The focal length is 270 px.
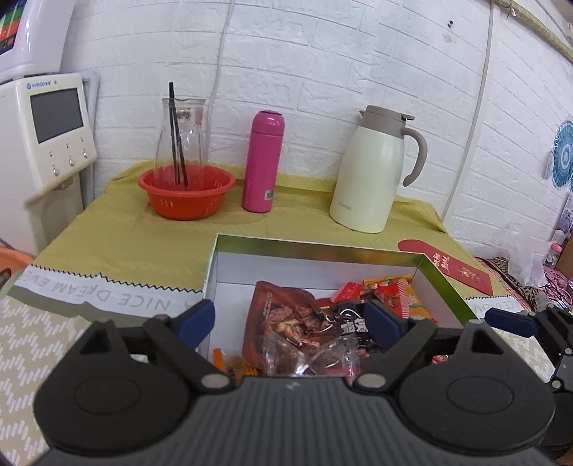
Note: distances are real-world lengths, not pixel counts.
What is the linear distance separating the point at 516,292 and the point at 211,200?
2.852 feet

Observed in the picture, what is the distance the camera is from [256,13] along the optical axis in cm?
40.9

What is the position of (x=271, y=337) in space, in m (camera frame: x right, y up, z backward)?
(-0.019, -0.078, -0.201)

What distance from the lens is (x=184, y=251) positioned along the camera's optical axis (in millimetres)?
365

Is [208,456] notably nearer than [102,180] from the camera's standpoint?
Yes

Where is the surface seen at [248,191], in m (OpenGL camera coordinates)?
(-0.093, 0.094, -0.521)

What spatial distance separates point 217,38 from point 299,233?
45.1 cm

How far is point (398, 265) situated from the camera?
0.351 m

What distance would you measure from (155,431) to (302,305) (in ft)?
0.706

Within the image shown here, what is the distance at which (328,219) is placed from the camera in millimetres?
586

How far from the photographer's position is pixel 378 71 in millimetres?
506

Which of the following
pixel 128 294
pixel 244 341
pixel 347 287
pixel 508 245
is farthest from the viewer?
pixel 508 245

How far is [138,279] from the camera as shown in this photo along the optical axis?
0.957ft

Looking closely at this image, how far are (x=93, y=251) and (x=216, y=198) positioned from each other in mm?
233

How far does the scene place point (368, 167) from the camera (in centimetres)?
50.4

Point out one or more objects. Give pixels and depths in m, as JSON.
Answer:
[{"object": "pink bottle", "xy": [263, 160], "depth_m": 0.494}, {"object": "black packet", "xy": [349, 323], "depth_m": 0.232}, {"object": "table", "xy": [118, 230], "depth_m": 0.371}, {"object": "red basket", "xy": [186, 193], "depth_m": 0.398}, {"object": "cream jug", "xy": [372, 172], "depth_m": 0.505}, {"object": "brown snack packet", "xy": [282, 315], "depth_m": 0.227}]

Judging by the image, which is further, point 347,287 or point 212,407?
point 347,287

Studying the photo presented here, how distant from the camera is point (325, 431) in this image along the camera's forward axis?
43mm
